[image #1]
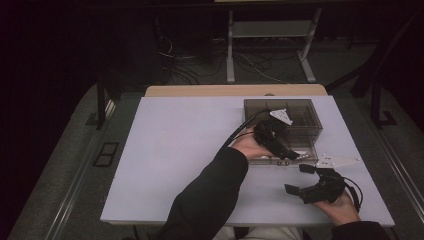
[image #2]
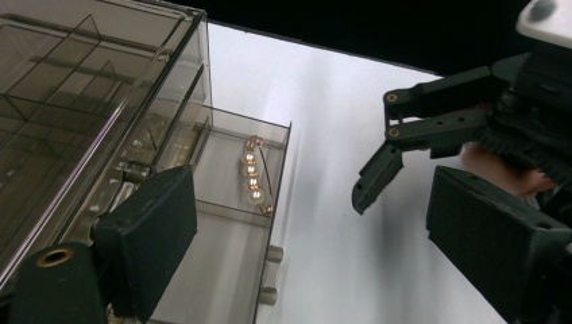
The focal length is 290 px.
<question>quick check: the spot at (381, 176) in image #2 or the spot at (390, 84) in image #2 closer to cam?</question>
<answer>the spot at (381, 176) in image #2</answer>
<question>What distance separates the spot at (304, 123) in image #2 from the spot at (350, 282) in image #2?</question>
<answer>around 0.141 meters</answer>
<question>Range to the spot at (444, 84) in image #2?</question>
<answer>around 0.155 meters</answer>
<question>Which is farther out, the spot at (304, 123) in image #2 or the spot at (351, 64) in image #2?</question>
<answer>the spot at (351, 64) in image #2</answer>
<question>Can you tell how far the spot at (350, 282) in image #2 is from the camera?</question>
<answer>around 0.200 meters</answer>
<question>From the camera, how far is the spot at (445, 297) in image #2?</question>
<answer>around 0.206 meters</answer>
